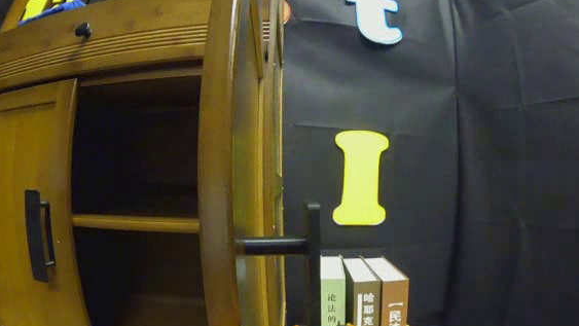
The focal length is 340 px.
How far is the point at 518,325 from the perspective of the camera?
0.682 metres

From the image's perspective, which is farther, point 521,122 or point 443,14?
point 443,14

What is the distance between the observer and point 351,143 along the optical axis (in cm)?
104.1

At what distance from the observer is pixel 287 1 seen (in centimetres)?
107.6

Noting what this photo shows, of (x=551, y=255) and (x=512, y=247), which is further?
(x=512, y=247)

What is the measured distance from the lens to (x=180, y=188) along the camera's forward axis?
2.366ft

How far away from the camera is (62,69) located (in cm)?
40.0

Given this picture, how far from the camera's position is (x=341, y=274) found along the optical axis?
510 millimetres

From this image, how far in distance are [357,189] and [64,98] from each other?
864 mm

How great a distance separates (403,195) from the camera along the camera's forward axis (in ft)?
3.406

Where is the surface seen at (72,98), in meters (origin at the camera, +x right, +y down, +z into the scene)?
(-0.320, -0.110, 0.402)

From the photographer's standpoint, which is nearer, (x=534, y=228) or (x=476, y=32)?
(x=534, y=228)

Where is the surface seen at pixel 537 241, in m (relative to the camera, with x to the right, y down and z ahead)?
(0.682, 0.240, 0.702)

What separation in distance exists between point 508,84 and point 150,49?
3.252 feet

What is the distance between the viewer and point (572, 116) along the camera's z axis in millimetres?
620

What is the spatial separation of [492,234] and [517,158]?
286mm

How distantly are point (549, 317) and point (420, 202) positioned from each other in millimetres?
611

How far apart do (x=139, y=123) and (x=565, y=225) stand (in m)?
1.111

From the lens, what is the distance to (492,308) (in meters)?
0.808

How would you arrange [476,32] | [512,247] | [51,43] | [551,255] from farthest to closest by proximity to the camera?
[476,32]
[512,247]
[551,255]
[51,43]

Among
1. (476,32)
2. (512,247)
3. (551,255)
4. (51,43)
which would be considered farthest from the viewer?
(476,32)

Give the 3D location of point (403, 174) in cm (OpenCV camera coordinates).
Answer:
(37.6, 4.1, 104.3)

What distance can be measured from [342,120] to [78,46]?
0.813 meters
